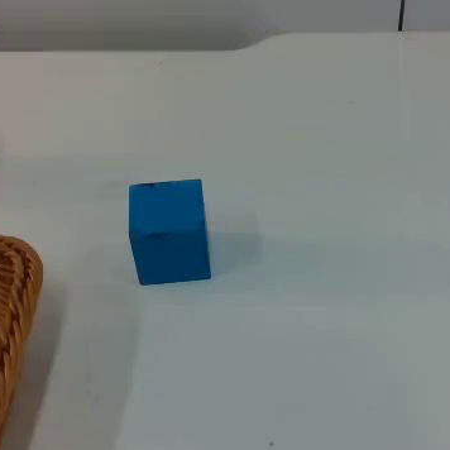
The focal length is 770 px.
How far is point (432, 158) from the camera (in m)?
0.61
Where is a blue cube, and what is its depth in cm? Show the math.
Pixel: (168, 219)
Edge pixels: (163, 183), (172, 282)
Span in pixels = √((172 − 163)² + (282 − 183)²) = 99 px
True span ≈ 6.7 cm
Depth = focal length × true span ÷ span in pixels = 770 × 6.7 ÷ 99 = 52.1 cm
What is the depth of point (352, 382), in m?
0.47
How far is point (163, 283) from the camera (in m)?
0.53
